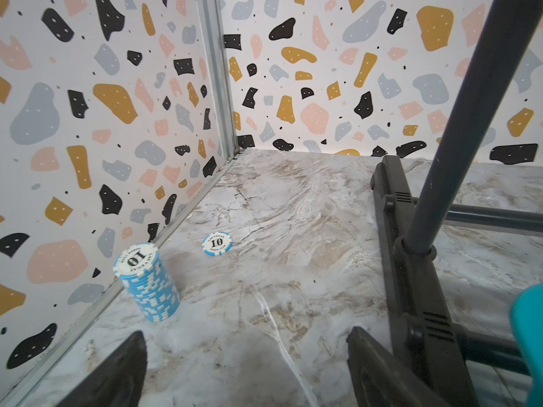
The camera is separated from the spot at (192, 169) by 48 cm.
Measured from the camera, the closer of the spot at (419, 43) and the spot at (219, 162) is the spot at (419, 43).
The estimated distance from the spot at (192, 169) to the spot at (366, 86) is 36 cm.
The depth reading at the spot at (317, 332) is 21 cm.
